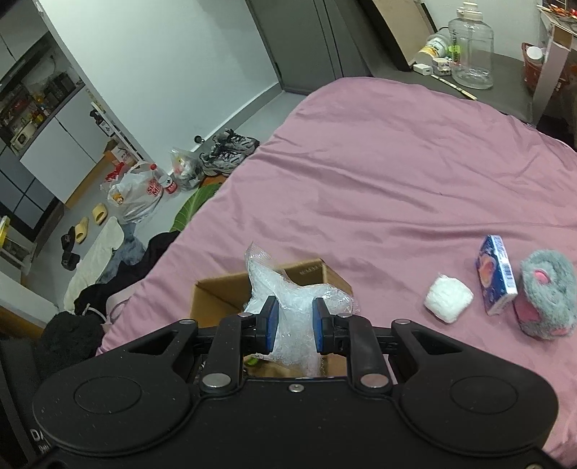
1. From where this photo was taken, how far away is the blue carton at (496, 274)? Measure in cm. Reply in plain English.
Approximately 22.0 cm.
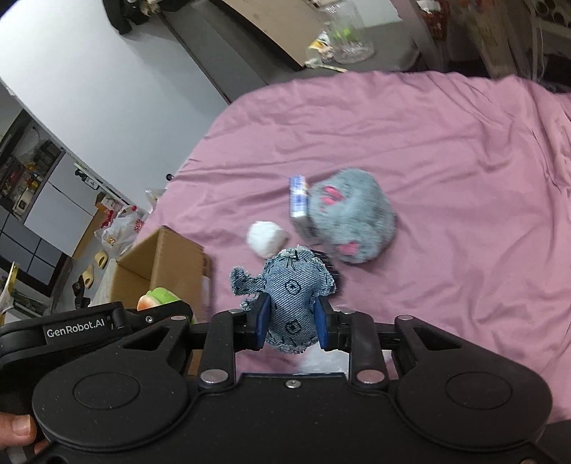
2. From where this photo was taken, how far away is the denim plush at (291, 296)? Measure in cm. Reply in plain English.
Approximately 14.1 cm.
